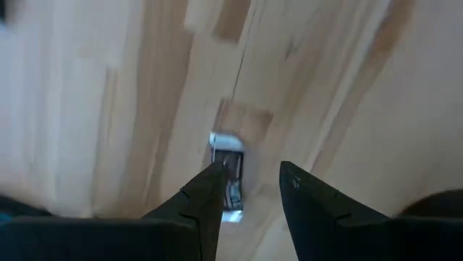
The side of the gripper that the silvery-wrapped candy near x=228, y=156 is on is the left.
To be level with the silvery-wrapped candy near x=228, y=156, the gripper must still advance 8.6 cm.
